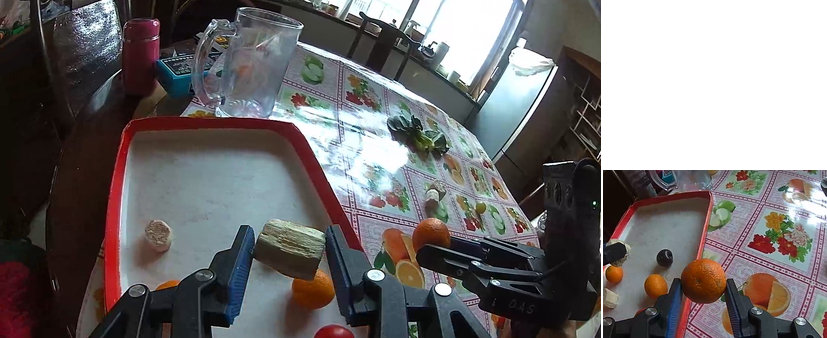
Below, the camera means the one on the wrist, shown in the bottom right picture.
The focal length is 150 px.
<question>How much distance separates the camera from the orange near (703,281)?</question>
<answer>Roughly 10.4cm from the viewpoint.</answer>
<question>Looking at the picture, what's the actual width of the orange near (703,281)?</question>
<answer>About 3.4cm, judging by the image.</answer>
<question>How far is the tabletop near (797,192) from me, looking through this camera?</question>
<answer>About 25.5cm.</answer>
